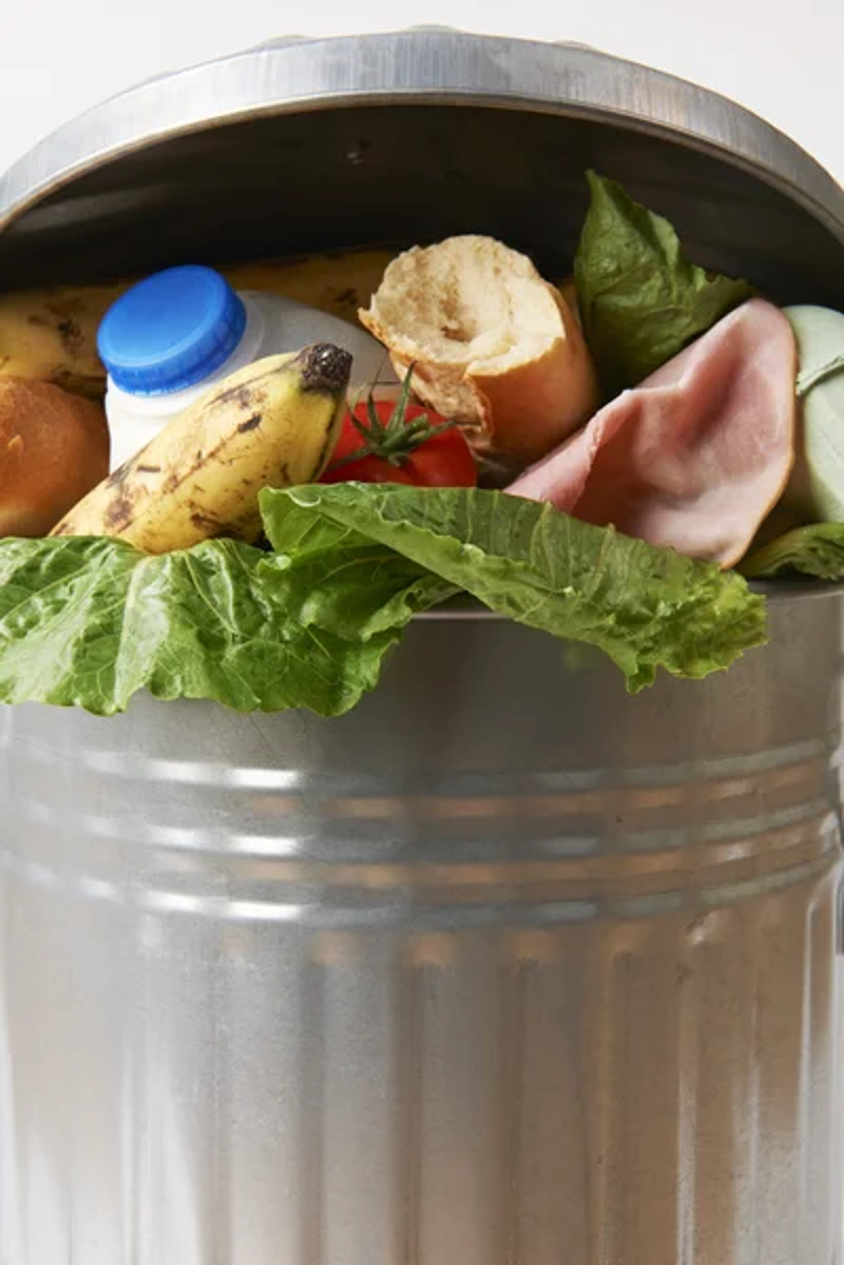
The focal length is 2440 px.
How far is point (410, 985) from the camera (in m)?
0.637
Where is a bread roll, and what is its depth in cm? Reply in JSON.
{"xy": [486, 346], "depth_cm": 66.3}
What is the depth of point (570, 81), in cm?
62.1
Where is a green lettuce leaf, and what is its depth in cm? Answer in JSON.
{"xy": [541, 572], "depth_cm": 59.0}
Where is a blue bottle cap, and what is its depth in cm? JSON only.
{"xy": [171, 329], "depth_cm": 68.2}
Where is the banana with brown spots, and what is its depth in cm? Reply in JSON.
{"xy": [224, 456], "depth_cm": 62.3}
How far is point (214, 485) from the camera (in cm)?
62.7
